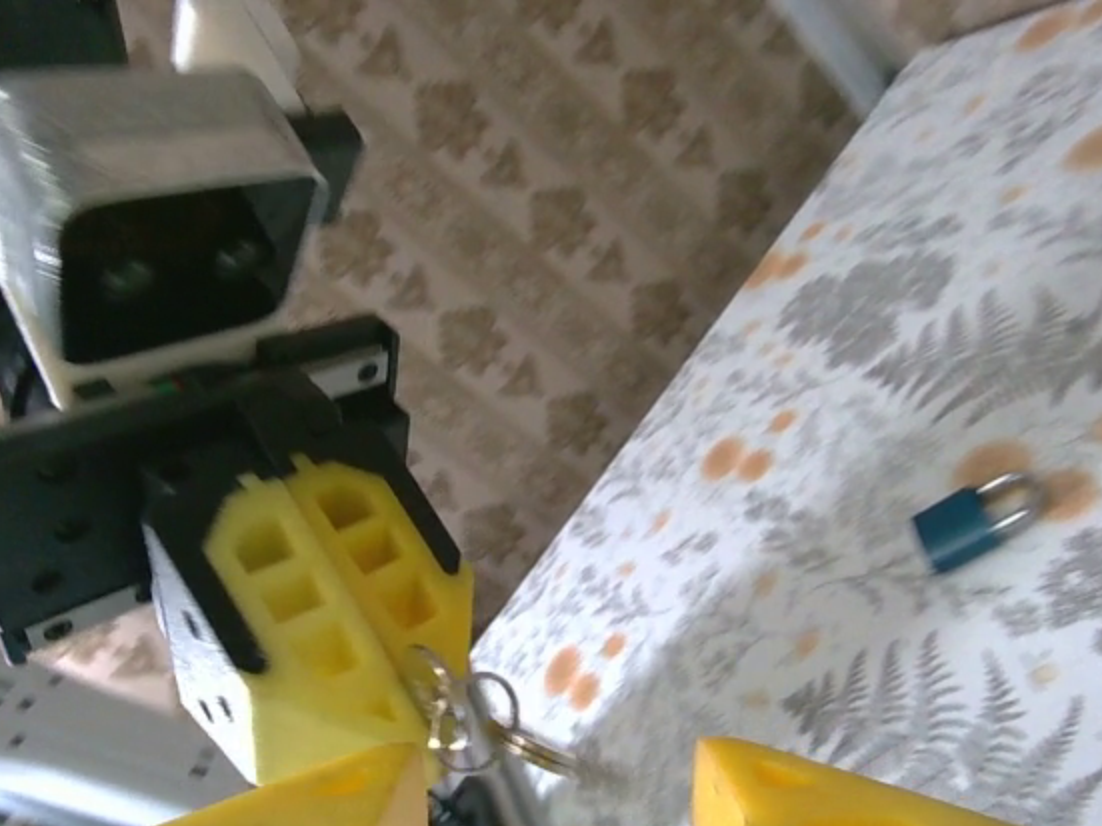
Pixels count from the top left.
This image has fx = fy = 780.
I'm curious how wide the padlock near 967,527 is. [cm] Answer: 3.4 cm
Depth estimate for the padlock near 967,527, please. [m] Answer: 0.380 m
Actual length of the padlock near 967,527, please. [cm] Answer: 6.2 cm
